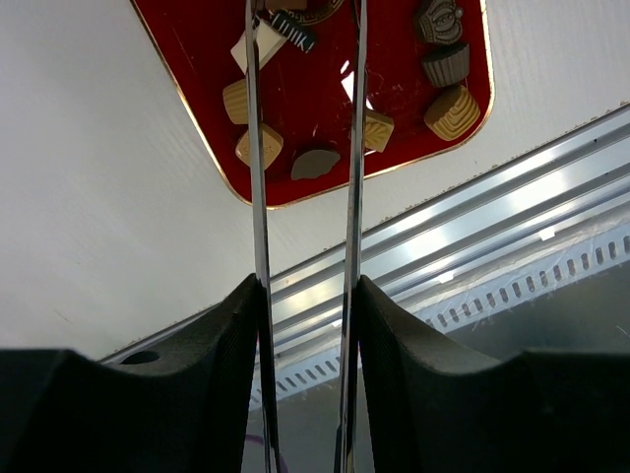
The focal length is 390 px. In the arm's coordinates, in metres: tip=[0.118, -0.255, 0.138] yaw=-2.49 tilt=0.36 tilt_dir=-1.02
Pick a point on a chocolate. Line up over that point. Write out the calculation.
Chocolate: at (447, 64)
Where the gripper would land: (302, 179)
Error right in the image ≈ 0.079 m
Error up in the image ≈ 0.069 m
Image right, in the arm's axes = (cos(yaw), sin(yaw)) = (cos(-2.49), sin(-2.49)) = (-0.795, -0.606)
Image up, in the arm's axes = (-sin(yaw), cos(yaw)) = (0.606, -0.795)
Move = error right * image right + error up * image up = 0.079 * (-0.795, -0.606) + 0.069 * (0.606, -0.795) = (-0.021, -0.103) m
Goal = tip + move = (0.118, -0.255) + (-0.021, -0.103) = (0.097, -0.358) m
Length of the move = sqrt((-0.021)^2 + (-0.103)^2) = 0.105 m
Lined up already (within 0.02 m)? 0.105 >= 0.02, so no
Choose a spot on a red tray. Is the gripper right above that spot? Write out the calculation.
Red tray: at (307, 107)
Where the gripper would land: (302, 179)
Error right in the image ≈ 0.004 m
Error up in the image ≈ 0.043 m
Image right, in the arm's axes = (cos(yaw), sin(yaw)) = (cos(-2.49), sin(-2.49)) = (-0.795, -0.606)
Image up, in the arm's axes = (-sin(yaw), cos(yaw)) = (0.606, -0.795)
Move = error right * image right + error up * image up = 0.004 * (-0.795, -0.606) + 0.043 * (0.606, -0.795) = (0.023, -0.037) m
Goal = tip + move = (0.118, -0.255) + (0.023, -0.037) = (0.141, -0.292) m
Length of the move = sqrt(0.023^2 + (-0.037)^2) = 0.044 m
Lined up (within 0.02 m)? 0.044 >= 0.02, so no
